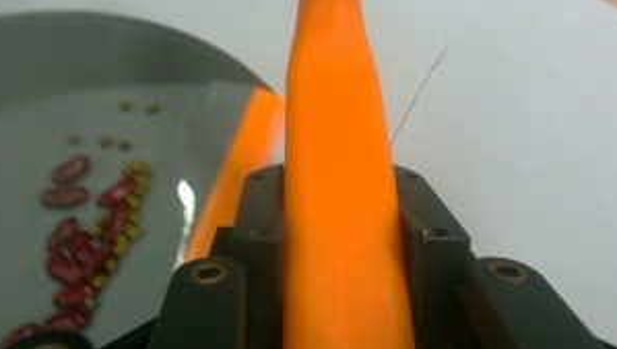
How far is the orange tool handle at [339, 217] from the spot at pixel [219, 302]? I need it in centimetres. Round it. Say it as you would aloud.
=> Three centimetres
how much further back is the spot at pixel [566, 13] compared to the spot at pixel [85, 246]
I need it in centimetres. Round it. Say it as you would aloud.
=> Ten centimetres
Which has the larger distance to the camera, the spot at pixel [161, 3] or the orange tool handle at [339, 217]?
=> The spot at pixel [161, 3]
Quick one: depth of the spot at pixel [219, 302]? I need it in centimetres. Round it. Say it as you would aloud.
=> Six centimetres
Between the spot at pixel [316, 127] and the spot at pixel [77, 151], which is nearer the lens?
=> The spot at pixel [316, 127]
